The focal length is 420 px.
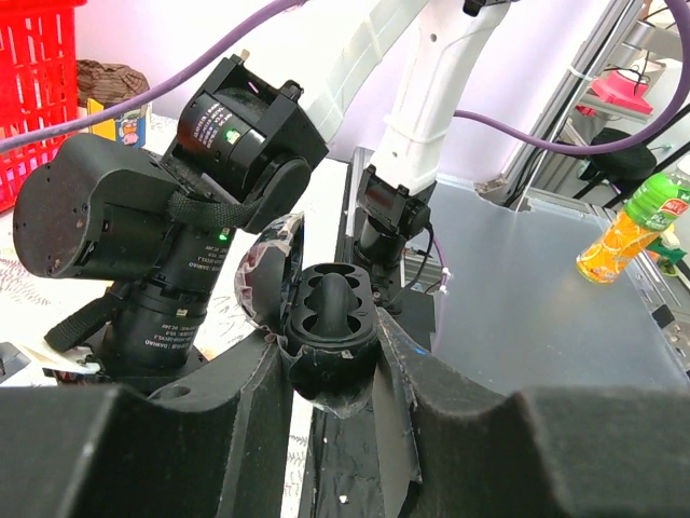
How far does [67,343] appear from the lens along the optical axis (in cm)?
24.5

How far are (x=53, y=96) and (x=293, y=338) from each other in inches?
20.27

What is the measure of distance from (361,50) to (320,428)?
32.6cm

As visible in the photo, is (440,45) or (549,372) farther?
(549,372)

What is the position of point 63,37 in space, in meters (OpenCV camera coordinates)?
(-0.288, -0.237, 0.440)

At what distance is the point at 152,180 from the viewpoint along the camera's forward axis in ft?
0.692

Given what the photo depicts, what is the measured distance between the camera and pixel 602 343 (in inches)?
23.12

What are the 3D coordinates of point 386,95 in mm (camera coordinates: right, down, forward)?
(87, -290, 732)

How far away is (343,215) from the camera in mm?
655

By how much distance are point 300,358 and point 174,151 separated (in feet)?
0.690

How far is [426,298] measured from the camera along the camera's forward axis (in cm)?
56.4

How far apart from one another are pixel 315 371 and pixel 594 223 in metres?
0.894

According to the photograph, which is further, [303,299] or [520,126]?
[520,126]

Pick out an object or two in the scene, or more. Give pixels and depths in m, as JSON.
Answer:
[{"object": "charging case", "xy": [329, 313], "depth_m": 0.109}]

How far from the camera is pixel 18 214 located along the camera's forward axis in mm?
203

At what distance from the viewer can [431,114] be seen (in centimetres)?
40.5

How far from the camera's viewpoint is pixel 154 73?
2.379 ft

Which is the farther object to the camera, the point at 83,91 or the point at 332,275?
the point at 83,91
